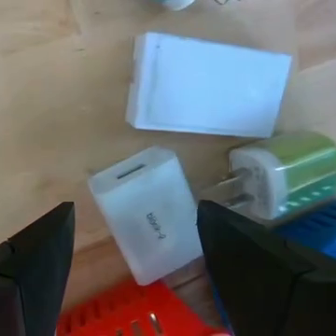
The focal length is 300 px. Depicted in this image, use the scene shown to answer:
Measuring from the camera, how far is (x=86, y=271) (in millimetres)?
145

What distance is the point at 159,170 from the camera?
11.8 centimetres

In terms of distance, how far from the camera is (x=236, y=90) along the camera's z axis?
0.130 m

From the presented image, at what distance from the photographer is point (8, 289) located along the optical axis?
5.0cm

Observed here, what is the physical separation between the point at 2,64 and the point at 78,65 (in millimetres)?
29

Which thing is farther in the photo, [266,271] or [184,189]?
[184,189]

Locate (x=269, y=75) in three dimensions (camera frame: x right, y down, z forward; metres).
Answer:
(0.041, -0.038, 0.134)

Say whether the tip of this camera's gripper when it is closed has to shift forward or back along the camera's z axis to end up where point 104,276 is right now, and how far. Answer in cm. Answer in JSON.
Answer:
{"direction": "forward", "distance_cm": 4.0}

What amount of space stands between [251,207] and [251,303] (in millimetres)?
72

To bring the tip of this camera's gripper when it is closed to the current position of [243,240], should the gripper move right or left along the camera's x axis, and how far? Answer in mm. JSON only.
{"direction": "right", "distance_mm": 28}

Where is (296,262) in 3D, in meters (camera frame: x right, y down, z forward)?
(0.026, 0.020, 0.070)

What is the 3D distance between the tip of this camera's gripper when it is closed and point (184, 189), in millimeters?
24

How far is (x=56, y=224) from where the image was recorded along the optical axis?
80 millimetres

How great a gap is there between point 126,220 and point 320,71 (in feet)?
0.393

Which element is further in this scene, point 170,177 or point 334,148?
point 334,148

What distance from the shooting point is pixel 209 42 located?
11.9cm

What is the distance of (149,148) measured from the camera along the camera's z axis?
0.453 feet

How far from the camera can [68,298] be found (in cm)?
14.5

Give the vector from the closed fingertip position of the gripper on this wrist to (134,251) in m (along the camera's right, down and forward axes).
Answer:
(-0.005, 0.017, 0.017)

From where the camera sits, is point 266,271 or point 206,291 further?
point 206,291

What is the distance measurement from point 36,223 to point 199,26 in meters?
0.103

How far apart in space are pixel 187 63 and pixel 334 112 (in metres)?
0.095

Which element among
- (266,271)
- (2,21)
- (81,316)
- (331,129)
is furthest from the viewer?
(331,129)

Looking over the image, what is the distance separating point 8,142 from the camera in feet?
0.376

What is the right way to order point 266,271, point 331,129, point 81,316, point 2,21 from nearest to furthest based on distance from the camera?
point 266,271 → point 2,21 → point 81,316 → point 331,129

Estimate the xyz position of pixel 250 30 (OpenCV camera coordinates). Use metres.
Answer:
(0.035, -0.061, 0.141)
